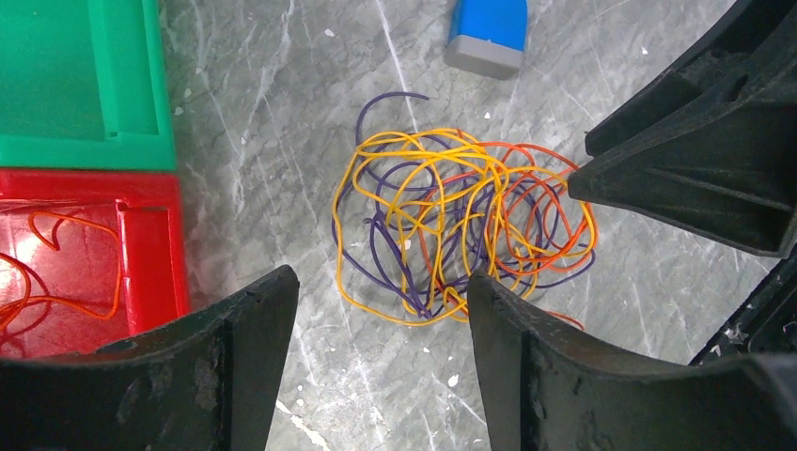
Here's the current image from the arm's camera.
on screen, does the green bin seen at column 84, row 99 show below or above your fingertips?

Above.

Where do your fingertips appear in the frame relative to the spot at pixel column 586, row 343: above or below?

Above.

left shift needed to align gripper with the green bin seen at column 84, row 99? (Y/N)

Y.

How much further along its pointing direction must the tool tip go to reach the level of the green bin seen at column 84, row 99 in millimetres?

Roughly 94 millimetres.

